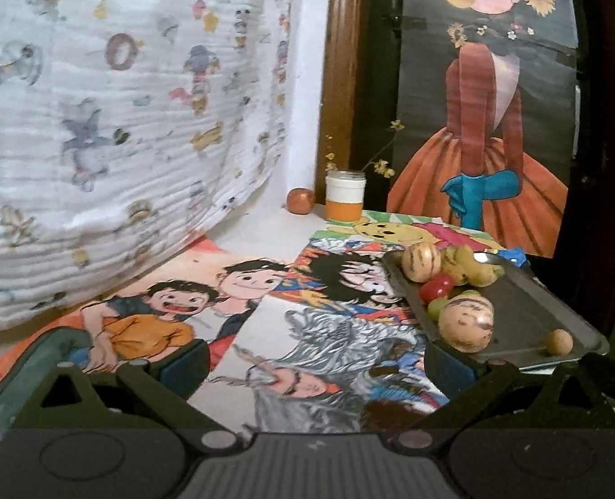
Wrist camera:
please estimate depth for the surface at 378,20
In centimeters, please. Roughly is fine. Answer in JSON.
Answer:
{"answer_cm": 82}
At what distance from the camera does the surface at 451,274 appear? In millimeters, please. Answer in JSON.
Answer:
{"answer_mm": 390}
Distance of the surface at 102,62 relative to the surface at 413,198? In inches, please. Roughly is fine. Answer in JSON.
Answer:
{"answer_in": 35}
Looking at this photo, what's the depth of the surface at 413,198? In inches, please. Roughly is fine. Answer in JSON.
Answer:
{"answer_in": 38}
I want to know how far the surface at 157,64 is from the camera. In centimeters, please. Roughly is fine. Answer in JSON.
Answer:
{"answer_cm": 26}
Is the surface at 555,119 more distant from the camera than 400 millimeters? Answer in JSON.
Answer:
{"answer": true}
